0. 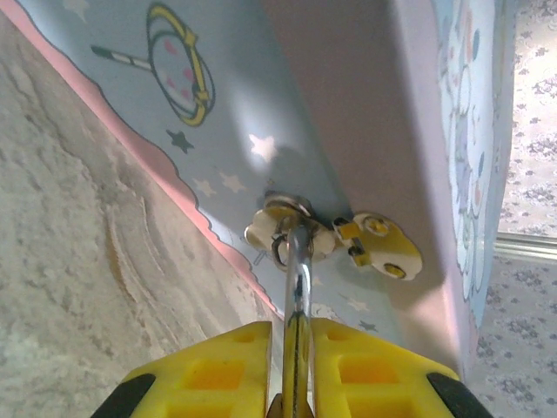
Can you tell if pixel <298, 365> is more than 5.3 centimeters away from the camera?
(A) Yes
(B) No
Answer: (A)
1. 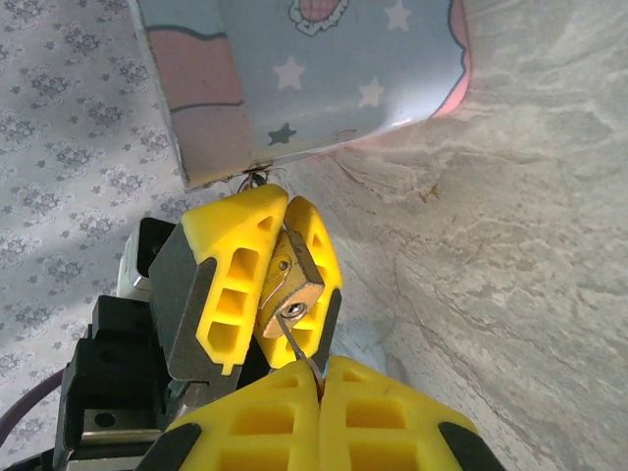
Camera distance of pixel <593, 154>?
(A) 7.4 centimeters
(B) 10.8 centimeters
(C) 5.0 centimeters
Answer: (A)
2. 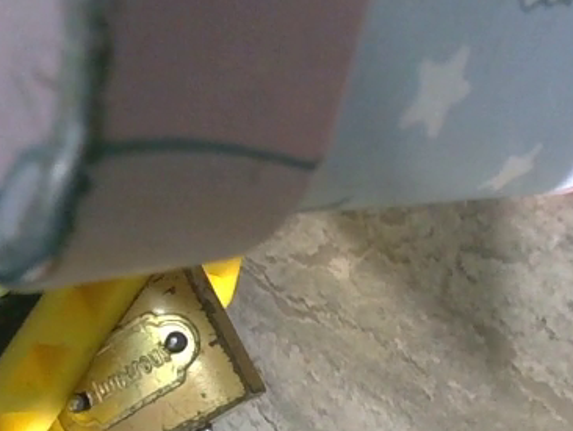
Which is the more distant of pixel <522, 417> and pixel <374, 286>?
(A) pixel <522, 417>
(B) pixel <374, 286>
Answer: (B)
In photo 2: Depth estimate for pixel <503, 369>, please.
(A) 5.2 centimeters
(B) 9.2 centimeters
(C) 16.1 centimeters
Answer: (B)
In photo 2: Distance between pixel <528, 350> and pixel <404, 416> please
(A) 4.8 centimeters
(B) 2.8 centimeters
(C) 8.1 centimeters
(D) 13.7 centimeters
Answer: (B)
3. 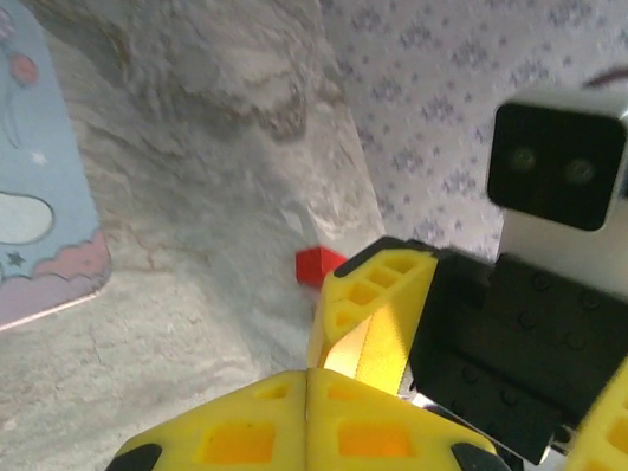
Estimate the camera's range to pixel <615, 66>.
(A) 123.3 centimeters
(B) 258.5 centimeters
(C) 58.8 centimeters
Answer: (C)
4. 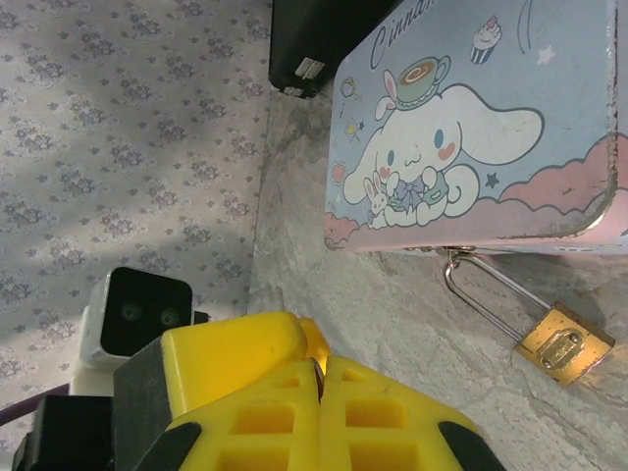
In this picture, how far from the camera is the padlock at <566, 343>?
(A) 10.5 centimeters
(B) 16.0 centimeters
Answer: (B)
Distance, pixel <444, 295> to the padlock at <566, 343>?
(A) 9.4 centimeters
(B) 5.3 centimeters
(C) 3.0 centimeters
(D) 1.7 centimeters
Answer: (A)
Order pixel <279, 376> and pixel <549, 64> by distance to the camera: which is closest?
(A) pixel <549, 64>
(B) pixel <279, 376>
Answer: (B)
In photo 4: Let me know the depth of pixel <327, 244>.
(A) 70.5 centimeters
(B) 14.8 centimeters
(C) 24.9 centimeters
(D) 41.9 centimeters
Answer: (C)
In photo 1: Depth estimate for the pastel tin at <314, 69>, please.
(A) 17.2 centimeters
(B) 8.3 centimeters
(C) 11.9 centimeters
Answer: (B)
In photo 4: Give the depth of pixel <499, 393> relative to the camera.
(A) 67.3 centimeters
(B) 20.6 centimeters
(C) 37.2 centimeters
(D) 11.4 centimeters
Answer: (B)
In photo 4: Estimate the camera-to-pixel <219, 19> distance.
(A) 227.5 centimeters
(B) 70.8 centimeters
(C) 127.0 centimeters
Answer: (B)
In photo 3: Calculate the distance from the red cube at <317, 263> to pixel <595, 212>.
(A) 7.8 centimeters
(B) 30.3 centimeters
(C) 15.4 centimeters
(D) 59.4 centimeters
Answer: (B)
